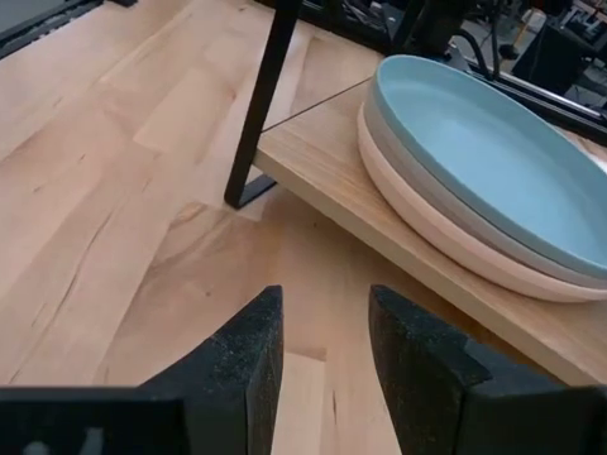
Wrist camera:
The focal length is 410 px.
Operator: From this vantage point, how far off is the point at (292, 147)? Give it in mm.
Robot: 225 millimetres
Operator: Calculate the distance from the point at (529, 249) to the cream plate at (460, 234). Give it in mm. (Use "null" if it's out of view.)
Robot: 29 millimetres
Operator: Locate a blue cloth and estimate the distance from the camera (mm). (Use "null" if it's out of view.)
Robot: null
